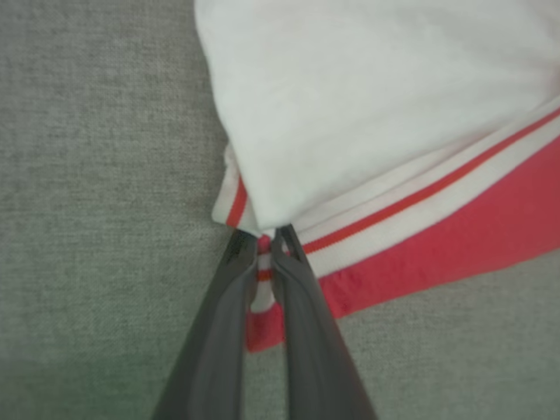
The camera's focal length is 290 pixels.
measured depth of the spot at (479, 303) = 11 cm
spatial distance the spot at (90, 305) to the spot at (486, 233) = 14 cm
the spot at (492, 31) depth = 10 cm
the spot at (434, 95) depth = 10 cm
